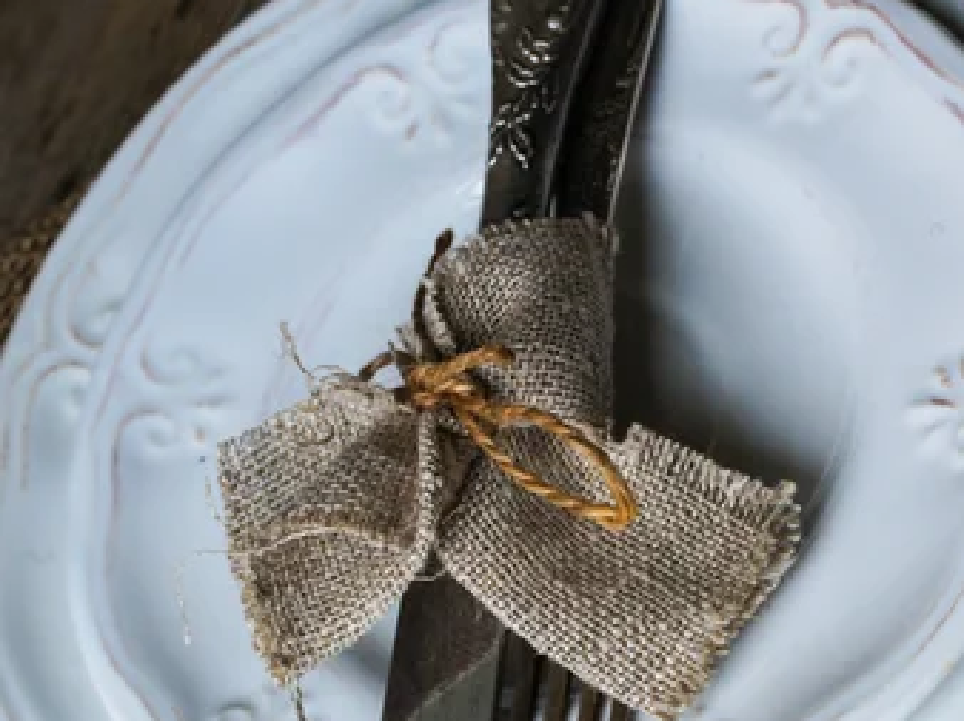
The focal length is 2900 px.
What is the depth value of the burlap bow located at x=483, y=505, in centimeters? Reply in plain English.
The estimated depth of the burlap bow located at x=483, y=505 from the camera is 53.0 centimeters.
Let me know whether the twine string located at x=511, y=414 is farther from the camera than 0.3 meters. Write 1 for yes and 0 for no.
1
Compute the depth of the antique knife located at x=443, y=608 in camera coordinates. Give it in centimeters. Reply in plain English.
The antique knife located at x=443, y=608 has a depth from the camera of 53.6 centimeters.
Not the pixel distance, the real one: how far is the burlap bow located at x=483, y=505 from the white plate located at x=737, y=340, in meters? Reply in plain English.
In the real scene, the burlap bow located at x=483, y=505 and the white plate located at x=737, y=340 are separated by 0.069 meters, point to point.
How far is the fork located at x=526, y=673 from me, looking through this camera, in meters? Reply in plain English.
Along the camera's viewing axis, the fork located at x=526, y=673 is 0.533 meters out.
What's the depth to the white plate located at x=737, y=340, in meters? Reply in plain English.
From the viewpoint of this photo, the white plate located at x=737, y=340 is 0.566 meters away.
